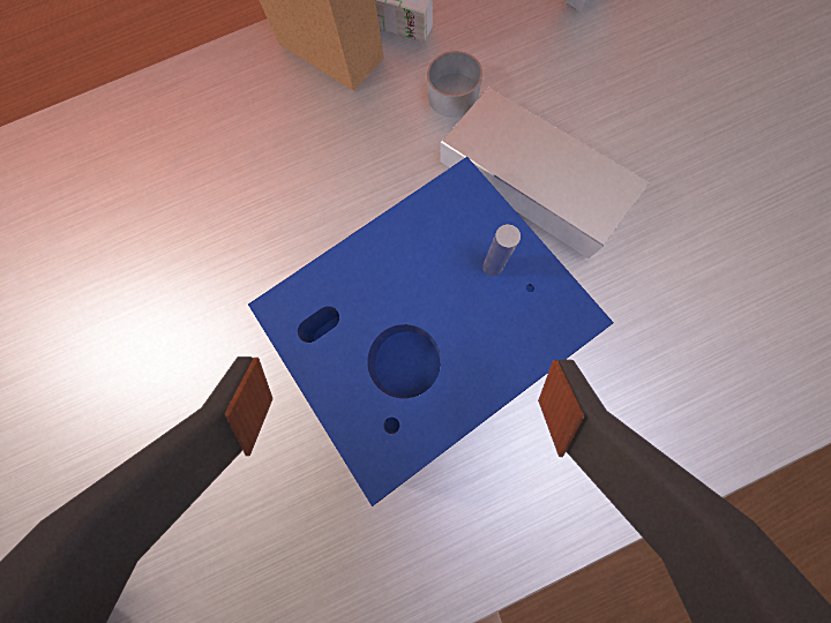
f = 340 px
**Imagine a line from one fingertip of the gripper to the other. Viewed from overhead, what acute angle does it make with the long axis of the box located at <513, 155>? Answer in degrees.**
38 degrees.

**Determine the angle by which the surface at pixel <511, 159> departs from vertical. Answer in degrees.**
90 degrees.

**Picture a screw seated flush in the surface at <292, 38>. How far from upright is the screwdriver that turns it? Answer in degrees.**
90 degrees.

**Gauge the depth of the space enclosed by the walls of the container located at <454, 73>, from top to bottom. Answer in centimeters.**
2 cm.

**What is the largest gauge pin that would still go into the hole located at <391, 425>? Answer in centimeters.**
1 cm.

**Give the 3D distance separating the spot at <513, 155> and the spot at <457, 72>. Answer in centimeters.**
10 cm.

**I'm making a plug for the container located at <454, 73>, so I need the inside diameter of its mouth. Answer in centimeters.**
4 cm.

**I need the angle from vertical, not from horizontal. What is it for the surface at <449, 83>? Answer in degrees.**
90 degrees.

